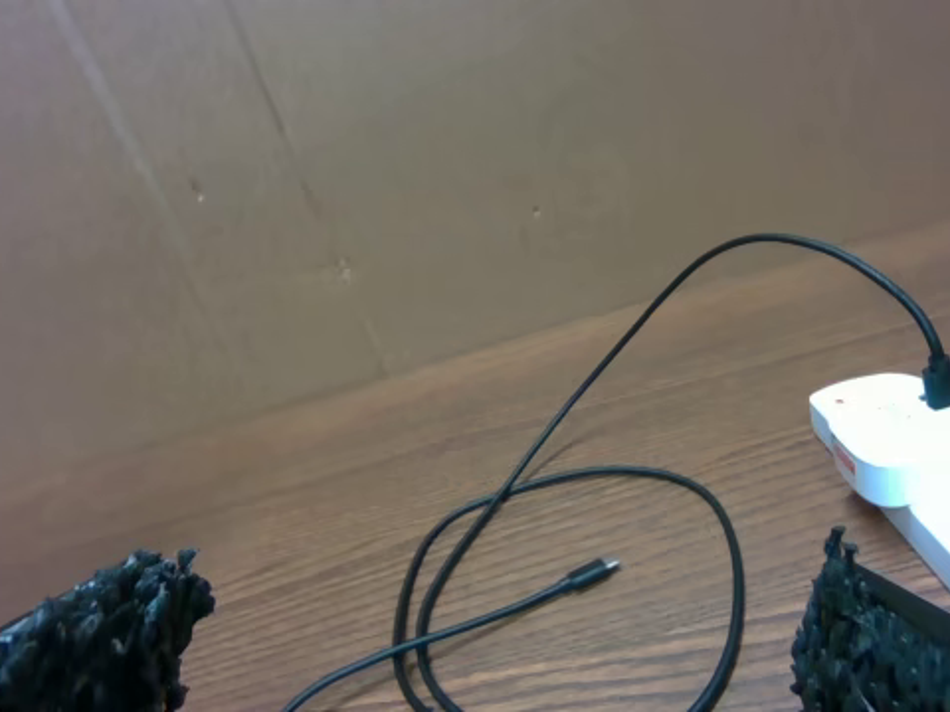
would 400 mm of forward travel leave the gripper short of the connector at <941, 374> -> no
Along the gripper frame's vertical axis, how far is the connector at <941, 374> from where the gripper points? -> down by 52 mm
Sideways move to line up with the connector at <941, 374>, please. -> right by 189 mm
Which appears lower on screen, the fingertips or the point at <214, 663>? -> the point at <214, 663>
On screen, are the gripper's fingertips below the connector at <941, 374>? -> yes
